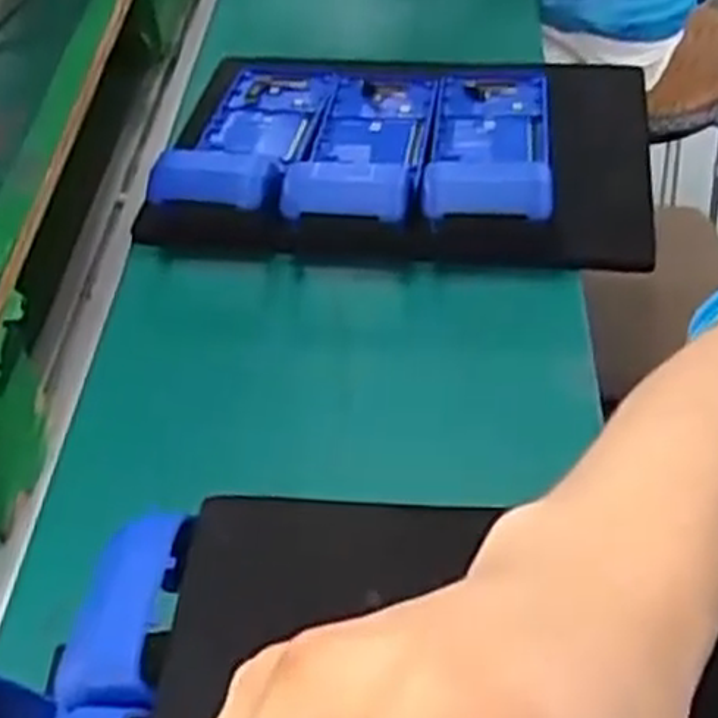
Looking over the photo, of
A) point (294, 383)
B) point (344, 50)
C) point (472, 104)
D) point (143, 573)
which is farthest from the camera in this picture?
point (344, 50)

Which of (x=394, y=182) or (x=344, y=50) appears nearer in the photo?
(x=394, y=182)

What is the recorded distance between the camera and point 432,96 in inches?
32.27

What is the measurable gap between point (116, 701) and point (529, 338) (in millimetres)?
343

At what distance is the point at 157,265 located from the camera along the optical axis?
71.3 cm

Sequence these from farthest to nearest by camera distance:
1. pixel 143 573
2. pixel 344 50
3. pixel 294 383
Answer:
pixel 344 50 > pixel 294 383 > pixel 143 573

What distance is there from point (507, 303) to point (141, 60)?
1.386ft

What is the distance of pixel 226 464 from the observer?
644 millimetres

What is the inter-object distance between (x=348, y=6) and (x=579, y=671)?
3.046 feet

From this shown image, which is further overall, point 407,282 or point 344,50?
point 344,50

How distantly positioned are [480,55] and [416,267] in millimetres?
545

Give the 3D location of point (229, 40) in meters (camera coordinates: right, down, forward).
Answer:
(-0.123, -0.303, 1.003)

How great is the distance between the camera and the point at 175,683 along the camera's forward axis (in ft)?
1.403

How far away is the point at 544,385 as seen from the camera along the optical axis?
0.621m

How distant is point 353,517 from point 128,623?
3.86 inches

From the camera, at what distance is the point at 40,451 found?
596 mm

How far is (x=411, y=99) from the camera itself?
0.821 m

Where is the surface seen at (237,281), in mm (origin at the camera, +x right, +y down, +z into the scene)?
(-80, -51, 699)

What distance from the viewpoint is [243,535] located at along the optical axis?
1.451ft

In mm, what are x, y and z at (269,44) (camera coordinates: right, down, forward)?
(-89, -311, 1043)

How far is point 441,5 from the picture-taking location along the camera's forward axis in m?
1.057

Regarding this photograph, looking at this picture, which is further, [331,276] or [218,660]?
[331,276]

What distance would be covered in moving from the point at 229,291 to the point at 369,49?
1.623 ft
